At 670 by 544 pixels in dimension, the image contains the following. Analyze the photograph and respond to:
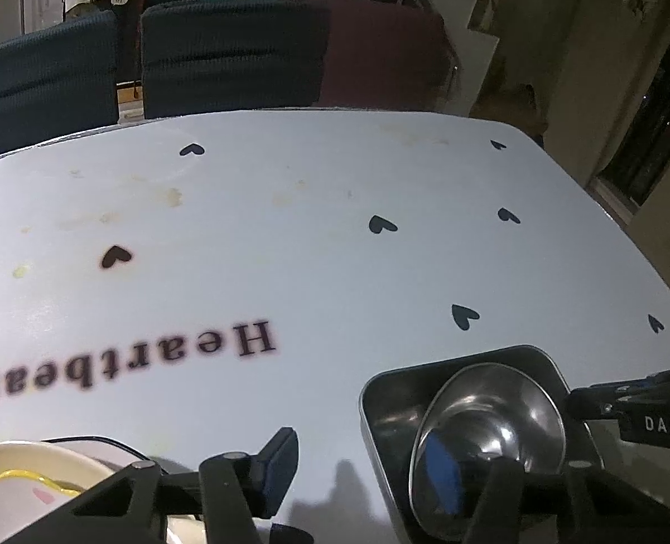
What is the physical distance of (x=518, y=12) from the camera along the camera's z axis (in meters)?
2.019

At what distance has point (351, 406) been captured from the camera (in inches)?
9.87

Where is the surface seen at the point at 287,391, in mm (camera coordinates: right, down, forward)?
(-30, 74, 252)

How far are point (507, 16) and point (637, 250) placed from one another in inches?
88.60

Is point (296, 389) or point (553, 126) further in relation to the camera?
point (553, 126)

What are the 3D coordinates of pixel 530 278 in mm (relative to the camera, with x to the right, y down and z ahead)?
(187, 1, 372)

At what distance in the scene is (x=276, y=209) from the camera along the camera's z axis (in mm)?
379

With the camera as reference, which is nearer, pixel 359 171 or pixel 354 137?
pixel 359 171

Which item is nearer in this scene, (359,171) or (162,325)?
(162,325)

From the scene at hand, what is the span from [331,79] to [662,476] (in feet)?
5.912

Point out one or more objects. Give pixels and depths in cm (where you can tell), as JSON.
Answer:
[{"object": "silver steel bowl", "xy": [498, 414], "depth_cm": 21.2}, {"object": "cream plate", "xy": [1, 470]}]

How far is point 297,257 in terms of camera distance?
1.109 feet

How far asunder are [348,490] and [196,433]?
9.4 cm

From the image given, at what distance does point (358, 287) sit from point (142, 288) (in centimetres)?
16.6

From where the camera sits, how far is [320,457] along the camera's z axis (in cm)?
22.3

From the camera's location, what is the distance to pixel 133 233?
1.086 feet

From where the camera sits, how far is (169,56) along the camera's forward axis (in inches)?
28.11

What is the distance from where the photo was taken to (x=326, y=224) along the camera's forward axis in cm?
37.3
